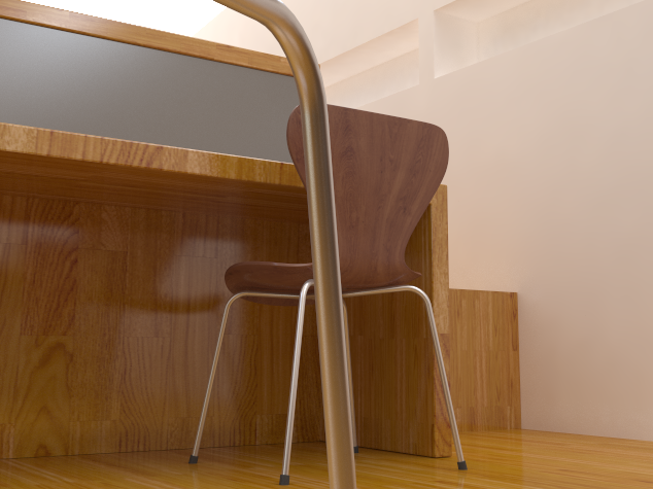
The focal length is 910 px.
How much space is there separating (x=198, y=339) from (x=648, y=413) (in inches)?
47.6

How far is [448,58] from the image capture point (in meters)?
3.34

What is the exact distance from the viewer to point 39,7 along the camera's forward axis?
2.10m

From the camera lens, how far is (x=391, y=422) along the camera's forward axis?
7.00ft

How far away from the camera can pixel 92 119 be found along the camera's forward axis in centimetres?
215

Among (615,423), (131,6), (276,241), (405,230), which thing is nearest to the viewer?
(405,230)

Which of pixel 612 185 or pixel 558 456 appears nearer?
pixel 558 456

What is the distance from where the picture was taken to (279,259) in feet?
7.73

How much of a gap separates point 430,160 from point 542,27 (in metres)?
1.53

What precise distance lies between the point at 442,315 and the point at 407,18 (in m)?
1.73

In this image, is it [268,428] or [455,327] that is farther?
[455,327]

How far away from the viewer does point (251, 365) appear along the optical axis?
2.28 meters

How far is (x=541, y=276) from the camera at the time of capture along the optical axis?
2800mm

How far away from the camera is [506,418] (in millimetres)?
2798

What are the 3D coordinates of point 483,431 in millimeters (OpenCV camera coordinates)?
(459, 547, 2706)

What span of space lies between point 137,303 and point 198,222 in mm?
250

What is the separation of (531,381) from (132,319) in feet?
4.26

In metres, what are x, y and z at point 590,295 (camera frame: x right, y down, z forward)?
(0.76, 0.15, 2.64)

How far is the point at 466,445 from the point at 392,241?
738 millimetres

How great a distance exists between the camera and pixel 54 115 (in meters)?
2.10

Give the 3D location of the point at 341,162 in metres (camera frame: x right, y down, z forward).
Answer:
(0.03, -0.16, 1.72)

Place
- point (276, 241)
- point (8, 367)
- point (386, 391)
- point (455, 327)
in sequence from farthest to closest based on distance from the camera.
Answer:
point (455, 327), point (276, 241), point (386, 391), point (8, 367)

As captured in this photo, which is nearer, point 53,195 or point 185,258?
point 53,195
